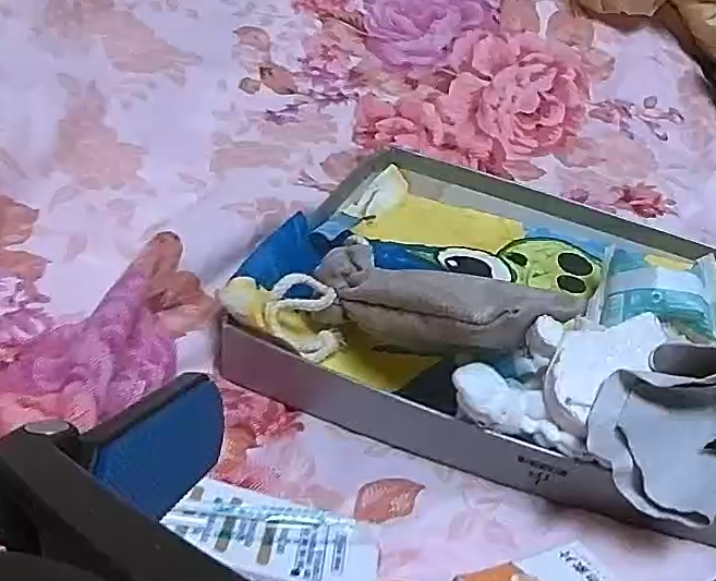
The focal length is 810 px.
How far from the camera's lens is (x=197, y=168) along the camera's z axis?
21.58 inches

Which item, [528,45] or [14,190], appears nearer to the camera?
[14,190]

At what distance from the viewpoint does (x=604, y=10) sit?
76.5 centimetres

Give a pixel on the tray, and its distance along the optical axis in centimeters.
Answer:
(367, 409), 39.4 centimeters

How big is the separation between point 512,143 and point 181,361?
39.8 centimetres

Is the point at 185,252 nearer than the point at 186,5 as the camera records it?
Yes

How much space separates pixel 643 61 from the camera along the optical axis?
76.3 centimetres

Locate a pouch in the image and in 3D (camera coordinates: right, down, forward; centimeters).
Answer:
(444,305), at (4.0, 0.7, 38.2)

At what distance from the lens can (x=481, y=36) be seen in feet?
2.42

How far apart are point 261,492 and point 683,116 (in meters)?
0.58

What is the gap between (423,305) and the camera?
39.2 centimetres

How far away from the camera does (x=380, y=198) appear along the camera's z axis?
0.58m

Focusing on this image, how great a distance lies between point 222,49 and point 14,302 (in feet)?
1.13

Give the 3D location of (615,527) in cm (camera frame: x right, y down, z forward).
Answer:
(11.9, 11.6, 36.7)

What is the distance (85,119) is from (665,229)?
442 mm

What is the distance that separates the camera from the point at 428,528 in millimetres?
355

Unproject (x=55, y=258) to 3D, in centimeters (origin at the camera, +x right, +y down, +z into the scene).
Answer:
(-15.7, -1.3, 40.1)

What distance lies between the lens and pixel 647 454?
1.123 ft

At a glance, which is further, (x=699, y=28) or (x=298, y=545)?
(x=699, y=28)
